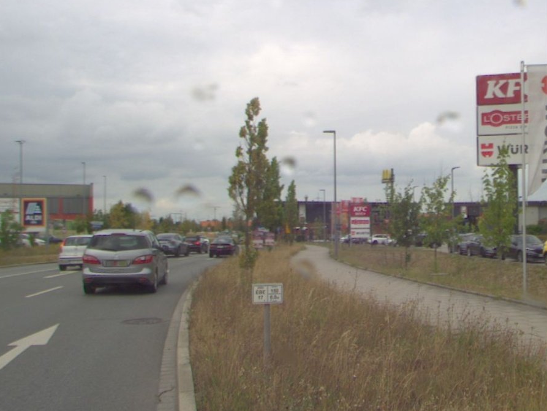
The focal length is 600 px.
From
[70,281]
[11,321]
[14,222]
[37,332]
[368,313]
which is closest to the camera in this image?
[368,313]

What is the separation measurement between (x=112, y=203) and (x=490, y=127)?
45711 millimetres

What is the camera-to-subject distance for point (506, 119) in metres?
68.4

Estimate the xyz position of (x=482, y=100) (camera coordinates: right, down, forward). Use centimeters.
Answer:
(2494, -1202, 6941)

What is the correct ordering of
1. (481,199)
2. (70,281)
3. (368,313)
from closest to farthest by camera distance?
(368,313)
(70,281)
(481,199)

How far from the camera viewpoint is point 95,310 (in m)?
12.1

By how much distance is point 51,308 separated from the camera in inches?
487

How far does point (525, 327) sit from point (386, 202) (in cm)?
3566

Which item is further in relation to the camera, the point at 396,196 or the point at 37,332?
the point at 396,196

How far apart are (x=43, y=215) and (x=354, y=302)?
49080mm

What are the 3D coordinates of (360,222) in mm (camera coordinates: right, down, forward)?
(8940, 1723, 60604)

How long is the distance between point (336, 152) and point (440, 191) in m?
8.15

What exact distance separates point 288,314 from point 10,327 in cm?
451

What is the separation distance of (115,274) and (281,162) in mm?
29567

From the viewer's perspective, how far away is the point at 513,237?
2134 cm

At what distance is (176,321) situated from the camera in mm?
10511

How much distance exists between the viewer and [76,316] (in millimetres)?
11155

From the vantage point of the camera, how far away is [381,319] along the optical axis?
7997mm

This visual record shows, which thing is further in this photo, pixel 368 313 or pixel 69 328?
pixel 69 328

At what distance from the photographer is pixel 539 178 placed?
58.8 feet

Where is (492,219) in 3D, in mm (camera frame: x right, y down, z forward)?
(7919, 468, 20921)

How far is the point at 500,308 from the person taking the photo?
9.92 metres
